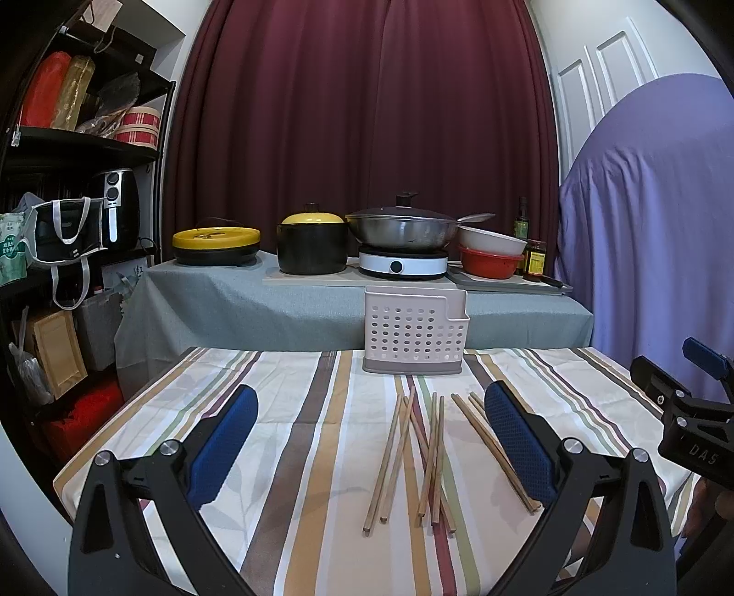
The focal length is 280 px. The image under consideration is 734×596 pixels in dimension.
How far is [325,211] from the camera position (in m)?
1.11

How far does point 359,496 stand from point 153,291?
77.1 centimetres

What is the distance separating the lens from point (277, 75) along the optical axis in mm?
874

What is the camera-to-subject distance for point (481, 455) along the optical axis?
290 mm

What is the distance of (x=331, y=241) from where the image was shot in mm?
761

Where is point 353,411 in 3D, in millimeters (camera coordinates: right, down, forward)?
(-24, 148, 386)

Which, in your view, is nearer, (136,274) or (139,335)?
(139,335)

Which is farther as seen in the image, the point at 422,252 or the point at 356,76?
the point at 356,76

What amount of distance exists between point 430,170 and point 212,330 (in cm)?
99.0

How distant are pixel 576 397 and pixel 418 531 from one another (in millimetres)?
377

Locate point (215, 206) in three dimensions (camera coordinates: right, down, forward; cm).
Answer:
(-68.3, -45.0, 104.6)

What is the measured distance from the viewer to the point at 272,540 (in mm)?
175

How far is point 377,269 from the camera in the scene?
28.36 inches

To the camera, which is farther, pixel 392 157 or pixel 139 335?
pixel 392 157

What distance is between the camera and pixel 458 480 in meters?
0.26

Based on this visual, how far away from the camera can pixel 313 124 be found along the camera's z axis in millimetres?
974

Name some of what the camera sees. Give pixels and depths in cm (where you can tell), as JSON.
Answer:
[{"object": "air fryer", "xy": [117, 206]}, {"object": "black casserole pot", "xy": [312, 248], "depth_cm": 74.1}, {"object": "low cloth-covered counter", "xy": [275, 298], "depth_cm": 65.1}, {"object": "induction hob", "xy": [403, 266], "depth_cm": 68.3}, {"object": "storage shelf", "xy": [83, 156]}, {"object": "striped-cloth desk", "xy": [285, 413], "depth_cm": 36.9}]

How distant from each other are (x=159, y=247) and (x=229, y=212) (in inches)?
13.75
